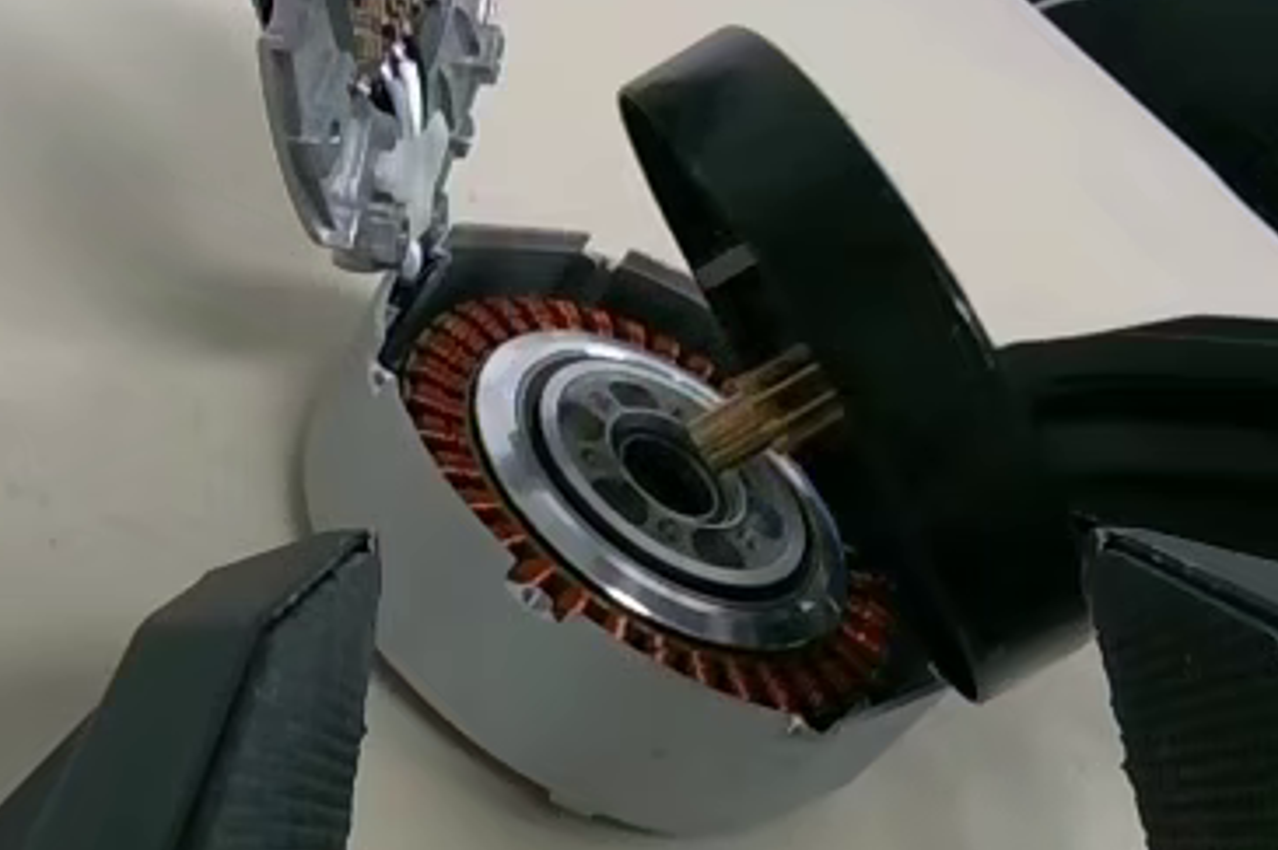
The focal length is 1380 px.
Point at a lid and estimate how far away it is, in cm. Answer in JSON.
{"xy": [810, 253], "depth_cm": 15.1}
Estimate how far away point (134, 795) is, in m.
0.07
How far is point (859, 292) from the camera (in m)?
0.15
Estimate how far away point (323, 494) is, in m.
0.17
